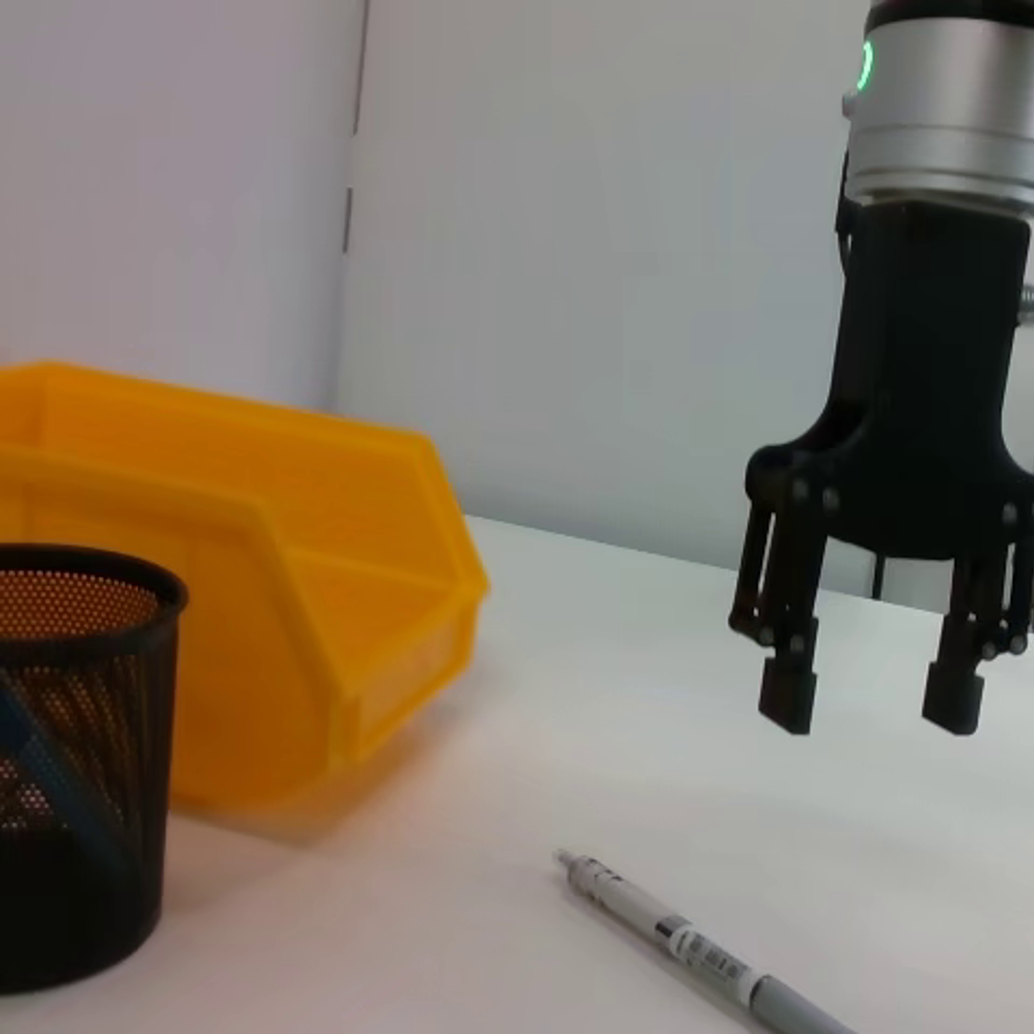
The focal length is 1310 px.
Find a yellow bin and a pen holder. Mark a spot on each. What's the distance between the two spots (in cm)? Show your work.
Yellow bin: pixel (313, 533), depth ≈ 56.6 cm
Pen holder: pixel (89, 615), depth ≈ 40.6 cm
Offset in the image plane ≈ 3.4 cm
Depth offset = 56.6 − 40.6 = 16.0 cm
Total distance = √(offset in the image plane² + depth offset²) = √(3.4² + 16.0²) = 16.4 cm
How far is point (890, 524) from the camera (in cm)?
37.4
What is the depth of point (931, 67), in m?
0.345
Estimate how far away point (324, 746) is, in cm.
44.4
